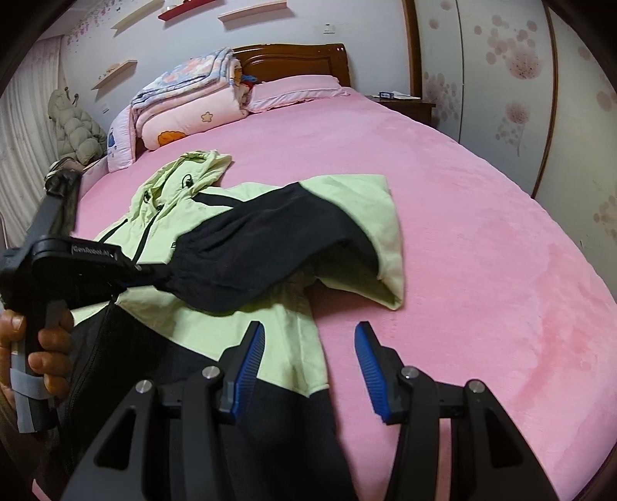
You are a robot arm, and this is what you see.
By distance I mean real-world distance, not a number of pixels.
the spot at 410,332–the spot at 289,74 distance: 177.2 centimetres
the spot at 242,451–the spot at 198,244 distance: 22.6 centimetres
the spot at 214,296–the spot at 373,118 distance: 78.6 centimetres
